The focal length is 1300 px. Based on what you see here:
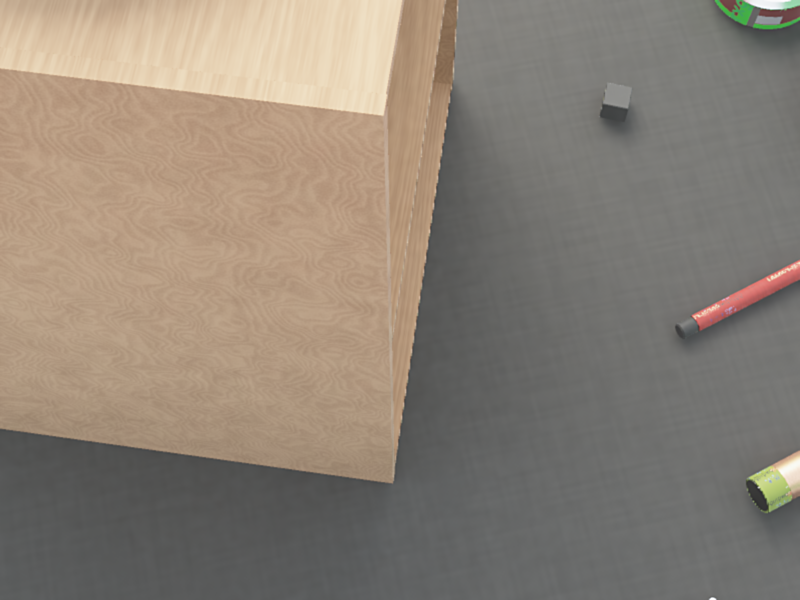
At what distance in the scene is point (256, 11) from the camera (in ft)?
1.524

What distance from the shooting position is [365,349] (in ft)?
2.159

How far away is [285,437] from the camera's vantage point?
2.701ft

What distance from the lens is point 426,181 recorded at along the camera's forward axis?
3.182ft

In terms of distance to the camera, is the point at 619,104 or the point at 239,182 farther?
the point at 619,104

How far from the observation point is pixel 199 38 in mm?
460

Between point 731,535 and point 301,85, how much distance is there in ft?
1.791

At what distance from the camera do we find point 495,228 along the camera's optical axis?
964 millimetres

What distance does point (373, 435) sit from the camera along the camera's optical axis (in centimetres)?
79.2

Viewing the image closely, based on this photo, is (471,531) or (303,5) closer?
(303,5)

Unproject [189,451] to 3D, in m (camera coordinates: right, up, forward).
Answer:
(-0.144, -0.104, 0.888)

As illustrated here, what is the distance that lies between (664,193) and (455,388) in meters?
0.222

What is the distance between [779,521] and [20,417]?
515 millimetres

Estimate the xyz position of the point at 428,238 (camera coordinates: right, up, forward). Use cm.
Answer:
(2.1, 4.5, 95.3)

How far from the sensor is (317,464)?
871 mm

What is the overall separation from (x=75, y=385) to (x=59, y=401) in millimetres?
43

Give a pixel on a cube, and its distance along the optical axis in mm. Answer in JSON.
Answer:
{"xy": [616, 102], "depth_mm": 983}

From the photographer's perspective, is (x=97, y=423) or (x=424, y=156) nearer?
(x=97, y=423)
